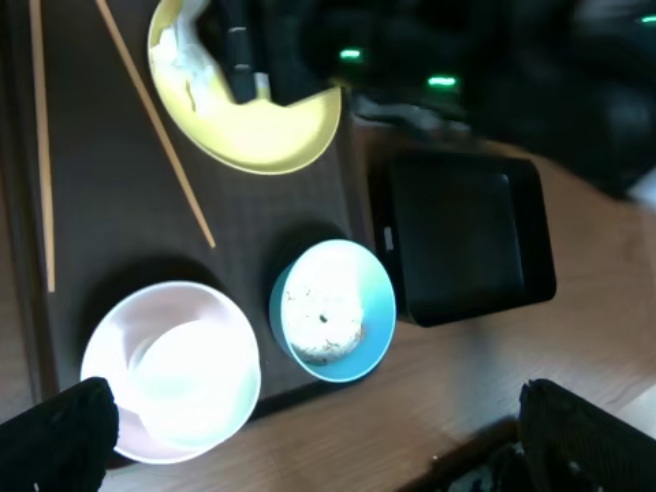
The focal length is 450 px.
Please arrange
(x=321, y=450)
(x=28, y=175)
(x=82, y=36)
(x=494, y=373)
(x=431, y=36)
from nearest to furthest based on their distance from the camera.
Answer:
(x=431, y=36), (x=28, y=175), (x=82, y=36), (x=321, y=450), (x=494, y=373)

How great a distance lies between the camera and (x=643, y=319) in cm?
80.5

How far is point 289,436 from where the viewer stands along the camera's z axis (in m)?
0.39

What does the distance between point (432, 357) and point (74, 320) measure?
1.181ft

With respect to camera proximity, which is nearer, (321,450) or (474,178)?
(321,450)

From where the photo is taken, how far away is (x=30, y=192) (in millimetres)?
300

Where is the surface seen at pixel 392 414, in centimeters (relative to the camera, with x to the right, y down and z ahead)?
(6.6, 17.4, 45.7)

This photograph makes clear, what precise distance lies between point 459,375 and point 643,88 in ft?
1.40

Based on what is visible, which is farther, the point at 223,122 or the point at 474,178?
the point at 474,178

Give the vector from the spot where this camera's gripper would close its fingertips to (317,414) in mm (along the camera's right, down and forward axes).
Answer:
(-6, 121, 312)

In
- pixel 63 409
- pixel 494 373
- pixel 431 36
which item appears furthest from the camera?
pixel 494 373

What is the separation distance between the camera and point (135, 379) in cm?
31.9

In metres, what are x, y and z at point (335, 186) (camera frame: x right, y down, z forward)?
(0.007, -0.060, 0.450)

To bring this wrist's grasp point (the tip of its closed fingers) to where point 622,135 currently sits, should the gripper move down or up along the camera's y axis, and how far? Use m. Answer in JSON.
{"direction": "up", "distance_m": 0.072}

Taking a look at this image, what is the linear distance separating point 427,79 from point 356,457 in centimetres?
35.7

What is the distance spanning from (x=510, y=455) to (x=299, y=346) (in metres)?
0.29

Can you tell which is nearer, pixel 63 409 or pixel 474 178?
pixel 63 409

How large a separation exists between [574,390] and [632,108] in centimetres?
61.8

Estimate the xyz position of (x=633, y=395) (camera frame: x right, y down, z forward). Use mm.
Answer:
(511, 251, 749)

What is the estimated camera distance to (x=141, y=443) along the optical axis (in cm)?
30.2

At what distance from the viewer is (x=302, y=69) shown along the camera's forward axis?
0.852 ft

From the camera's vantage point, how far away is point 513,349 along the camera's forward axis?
582mm

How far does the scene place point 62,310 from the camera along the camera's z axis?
30.3cm

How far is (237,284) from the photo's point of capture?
37.8 centimetres

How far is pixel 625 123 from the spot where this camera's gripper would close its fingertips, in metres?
0.14

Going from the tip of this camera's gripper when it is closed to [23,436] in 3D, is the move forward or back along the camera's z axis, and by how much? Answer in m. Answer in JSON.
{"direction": "back", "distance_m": 0.030}

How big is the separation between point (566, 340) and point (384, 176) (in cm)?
40.1
